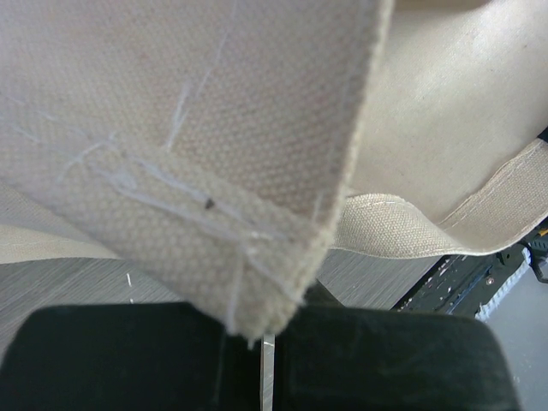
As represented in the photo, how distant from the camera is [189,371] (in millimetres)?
31

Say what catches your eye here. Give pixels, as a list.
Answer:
- woven canvas bag (214, 128)

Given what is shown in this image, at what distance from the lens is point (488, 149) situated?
16.1cm

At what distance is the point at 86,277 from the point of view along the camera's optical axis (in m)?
0.223

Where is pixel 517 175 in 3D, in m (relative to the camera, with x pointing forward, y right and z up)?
(0.154, 0.113, 0.015)

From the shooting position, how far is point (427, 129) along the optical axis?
170 mm

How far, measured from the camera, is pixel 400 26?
15.9cm

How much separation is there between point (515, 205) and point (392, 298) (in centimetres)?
23.5

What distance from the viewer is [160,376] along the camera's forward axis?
31 millimetres

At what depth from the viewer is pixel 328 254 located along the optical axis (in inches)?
12.38

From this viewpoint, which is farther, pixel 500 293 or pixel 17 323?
pixel 500 293

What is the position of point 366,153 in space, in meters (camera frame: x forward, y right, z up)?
(0.178, 0.049, 0.028)

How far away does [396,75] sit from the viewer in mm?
166

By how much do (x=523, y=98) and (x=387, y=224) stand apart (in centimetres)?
9.6

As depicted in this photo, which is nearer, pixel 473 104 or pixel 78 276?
pixel 473 104

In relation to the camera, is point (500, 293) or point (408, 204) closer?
point (408, 204)

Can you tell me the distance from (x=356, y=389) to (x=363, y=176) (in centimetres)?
15.6

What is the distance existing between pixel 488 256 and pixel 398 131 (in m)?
0.350
